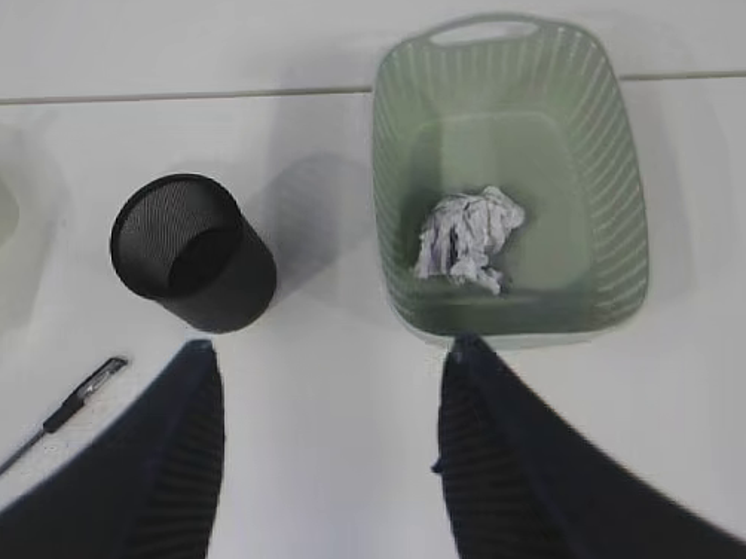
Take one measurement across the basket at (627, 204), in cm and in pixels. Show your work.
Physical size ≈ 15.9 cm
Edge pixels: (374, 181), (638, 169)
Size in the image = √((638 - 374)² + (181 - 169)²) = 264 px
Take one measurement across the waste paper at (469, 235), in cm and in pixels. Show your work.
Physical size ≈ 5.6 cm
Edge pixels: (424, 225), (506, 243)
Size in the image = √((506 - 424)² + (243 - 225)²) = 84 px
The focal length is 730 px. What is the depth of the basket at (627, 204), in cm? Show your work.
Depth = focal length × physical size / size in the image = 730 × 15.9 / 264 = 44.0 cm
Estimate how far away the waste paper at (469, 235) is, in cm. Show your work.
Depth = focal length × physical size / size in the image = 730 × 5.6 / 84 = 48.7 cm
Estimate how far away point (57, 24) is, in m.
0.649
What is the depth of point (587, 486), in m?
0.075
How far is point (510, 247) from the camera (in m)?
0.505
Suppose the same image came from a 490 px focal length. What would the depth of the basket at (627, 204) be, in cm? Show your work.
Depth = focal length × physical size / size in the image = 490 × 15.9 / 264 = 29.5 cm
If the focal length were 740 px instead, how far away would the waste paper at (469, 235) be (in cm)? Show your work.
Depth = focal length × physical size / size in the image = 740 × 5.6 / 84 = 49.3 cm
